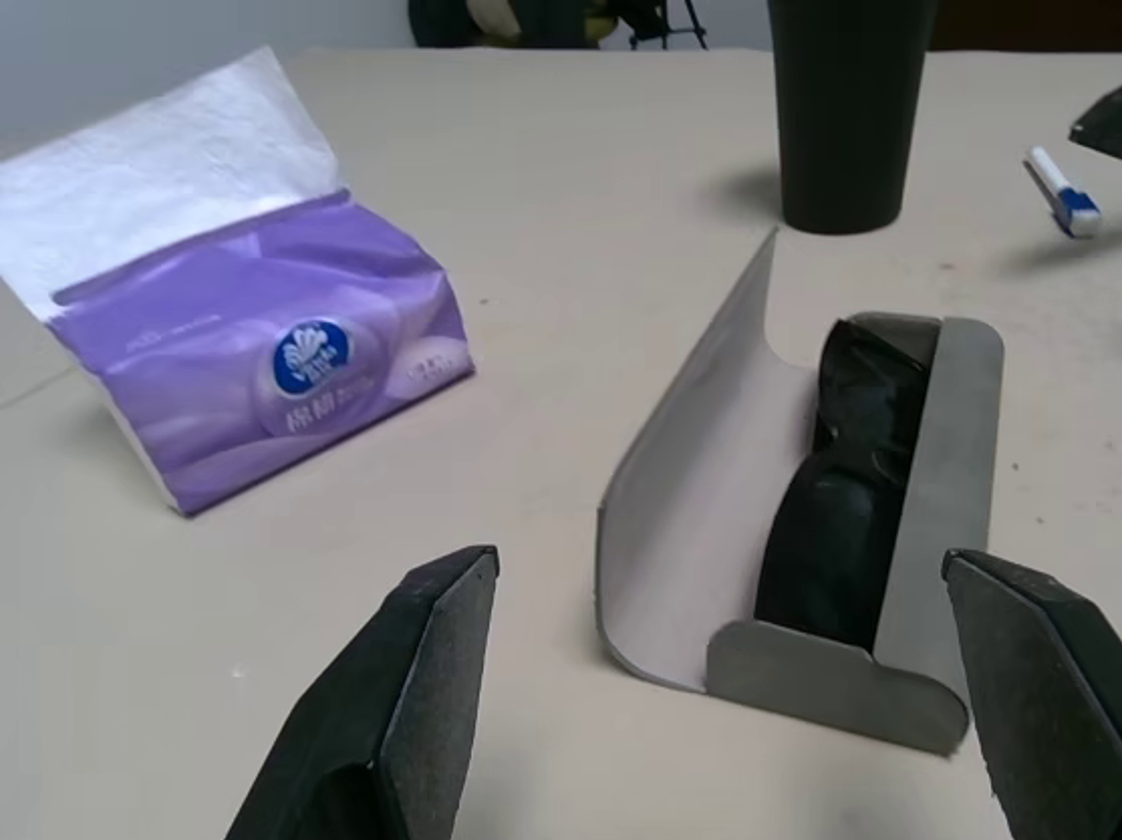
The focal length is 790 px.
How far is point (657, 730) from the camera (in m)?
0.183
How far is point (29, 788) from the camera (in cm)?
18.4
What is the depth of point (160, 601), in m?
0.230
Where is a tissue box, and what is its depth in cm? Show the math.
Position in the image: (252, 317)
Edges: (138, 107), (313, 452)
Span in pixels = √((313 - 138)² + (452 - 107)²) = 387 px
Actual span ≈ 12.2 cm
Depth = focal length × actual span / span in pixels = 790 × 12.2 / 387 = 24.9 cm
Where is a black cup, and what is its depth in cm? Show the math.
Position in the image: (849, 55)
Edges: (778, 116), (913, 116)
Span in pixels = 913 - 778 = 135 px
Actual span ≈ 6.3 cm
Depth = focal length × actual span / span in pixels = 790 × 6.3 / 135 = 36.9 cm
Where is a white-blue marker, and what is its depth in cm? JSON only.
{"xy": [1076, 212], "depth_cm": 36.2}
